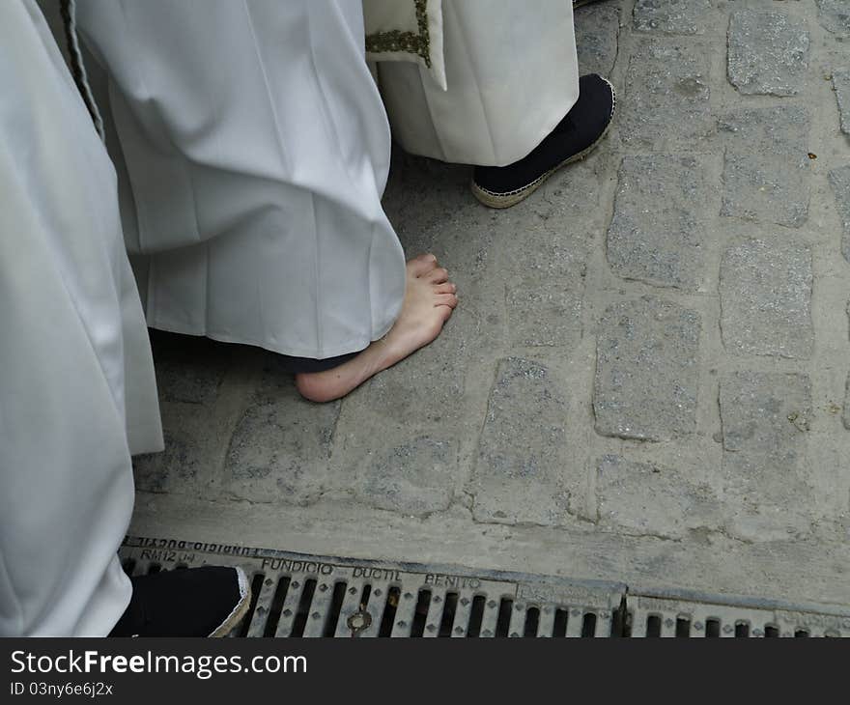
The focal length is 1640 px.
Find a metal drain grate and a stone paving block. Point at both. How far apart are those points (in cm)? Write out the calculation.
Metal drain grate: pixel (391, 596), depth ≈ 212.7 cm
Stone paving block: pixel (766, 453), depth ≈ 219.9 cm
Gap across the image ≈ 53.3 cm
Depth gap = 219.9 - 212.7 = 7.2 cm
Total distance = √(gap across the image² + depth gap²) = √(53.3² + 7.2²) = 53.8 cm
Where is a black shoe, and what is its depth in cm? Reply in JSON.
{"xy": [551, 148], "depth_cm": 253.1}
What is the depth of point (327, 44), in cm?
205.1
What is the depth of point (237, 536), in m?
2.199
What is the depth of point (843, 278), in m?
2.387
